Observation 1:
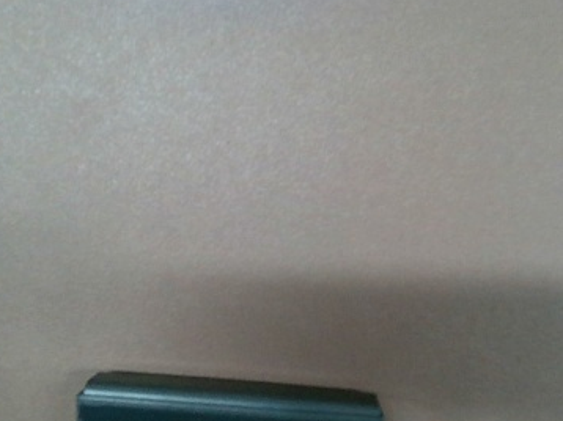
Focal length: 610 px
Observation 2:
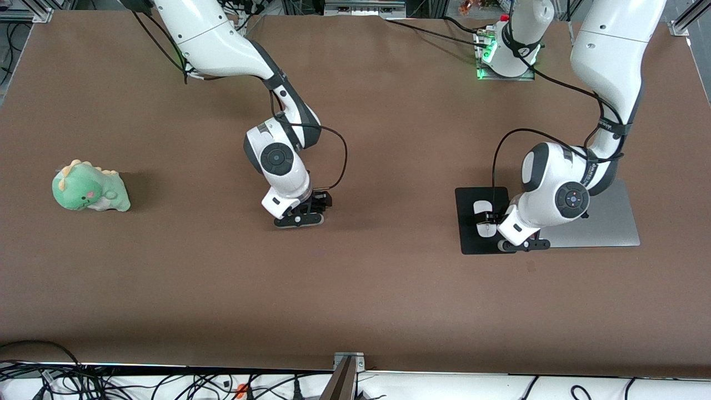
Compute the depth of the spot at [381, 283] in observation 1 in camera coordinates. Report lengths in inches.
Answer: About 5.9 in.
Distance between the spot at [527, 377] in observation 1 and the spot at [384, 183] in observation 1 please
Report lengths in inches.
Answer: About 2.4 in.
